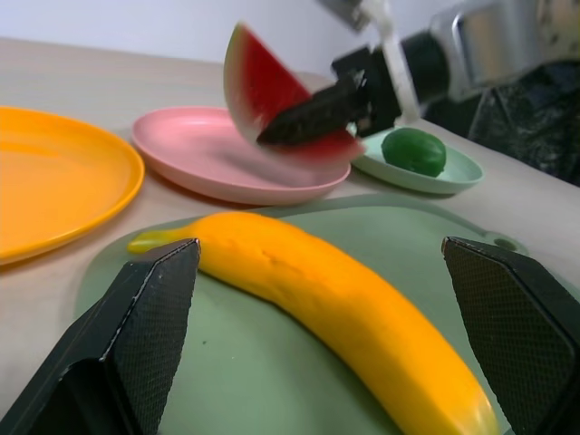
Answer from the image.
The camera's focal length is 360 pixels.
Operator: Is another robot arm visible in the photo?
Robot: Yes, another robot arm is visible at the upper right.
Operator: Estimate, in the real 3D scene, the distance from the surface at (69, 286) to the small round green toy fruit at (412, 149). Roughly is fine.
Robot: 13 inches
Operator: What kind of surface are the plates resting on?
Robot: The plates are resting on a light-colored tabletop.
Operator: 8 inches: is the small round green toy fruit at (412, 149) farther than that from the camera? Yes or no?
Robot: Yes
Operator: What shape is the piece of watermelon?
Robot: A wedge-shaped slice
